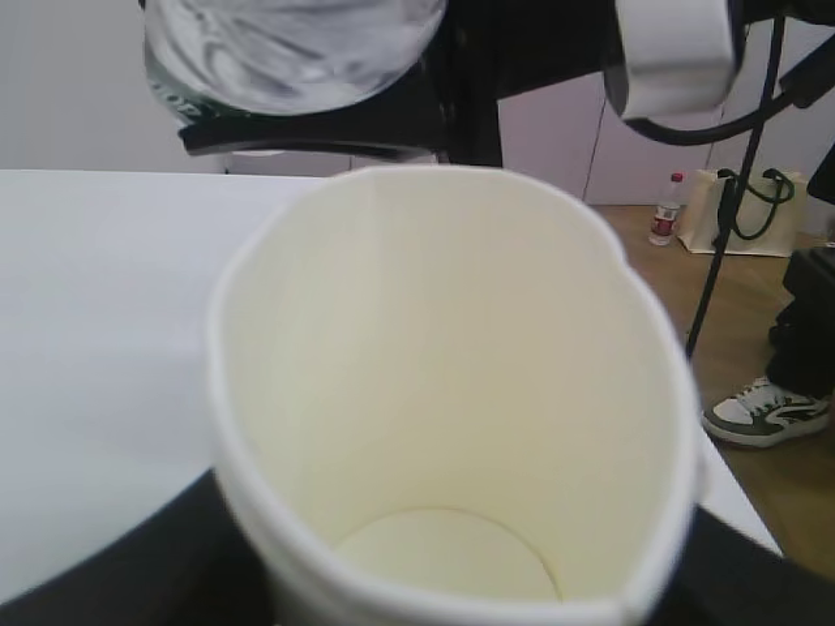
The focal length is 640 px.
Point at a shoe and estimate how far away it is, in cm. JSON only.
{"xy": [763, 416], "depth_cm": 115.3}
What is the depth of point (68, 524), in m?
0.227
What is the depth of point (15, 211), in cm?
42.9
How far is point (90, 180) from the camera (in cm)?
47.9
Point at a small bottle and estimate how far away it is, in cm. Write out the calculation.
Location: (668, 209)
Edge pixels: (658, 244), (679, 173)
Apparent size = √((679 - 658)² + (244 - 173)²) = 74 px
True size ≈ 21.5 cm
Depth = focal length · true size / apparent size = 640 · 21.5 / 74 = 185.9 cm
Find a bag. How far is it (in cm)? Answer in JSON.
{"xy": [770, 218], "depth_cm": 180.3}
